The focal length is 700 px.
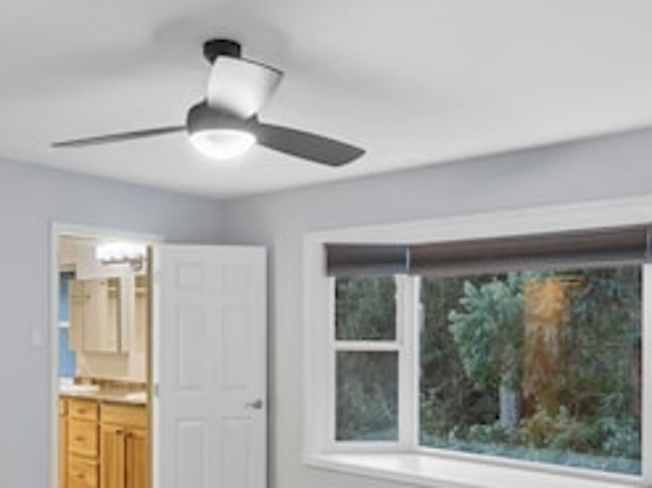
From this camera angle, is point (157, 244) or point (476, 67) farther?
point (157, 244)

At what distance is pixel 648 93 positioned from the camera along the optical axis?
3.10m

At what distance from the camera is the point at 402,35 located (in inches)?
96.8

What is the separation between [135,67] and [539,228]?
2.42m

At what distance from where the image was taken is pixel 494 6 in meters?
2.27

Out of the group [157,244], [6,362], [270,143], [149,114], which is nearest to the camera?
[270,143]

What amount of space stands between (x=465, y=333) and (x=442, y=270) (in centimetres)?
46

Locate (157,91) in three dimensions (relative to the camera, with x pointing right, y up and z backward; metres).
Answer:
(-0.70, 0.60, -2.89)

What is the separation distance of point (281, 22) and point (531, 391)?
2895mm

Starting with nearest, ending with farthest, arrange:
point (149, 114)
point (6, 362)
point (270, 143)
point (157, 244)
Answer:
point (270, 143)
point (149, 114)
point (6, 362)
point (157, 244)

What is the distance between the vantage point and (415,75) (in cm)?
283

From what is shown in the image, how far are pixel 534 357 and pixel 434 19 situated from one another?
2.56 m

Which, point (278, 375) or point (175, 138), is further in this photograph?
point (278, 375)

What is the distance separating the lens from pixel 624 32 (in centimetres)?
249

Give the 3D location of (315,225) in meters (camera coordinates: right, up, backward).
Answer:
(-0.09, 0.10, -4.80)

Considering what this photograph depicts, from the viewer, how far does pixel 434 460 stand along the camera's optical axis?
4.53 metres

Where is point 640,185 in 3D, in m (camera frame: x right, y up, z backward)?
(1.50, 0.25, -3.63)

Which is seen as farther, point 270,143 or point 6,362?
point 6,362

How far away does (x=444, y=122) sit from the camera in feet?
11.4

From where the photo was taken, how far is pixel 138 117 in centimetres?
325

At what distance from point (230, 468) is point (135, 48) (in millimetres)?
3138

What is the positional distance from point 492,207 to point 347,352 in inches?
55.4

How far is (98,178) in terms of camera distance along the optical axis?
4414mm
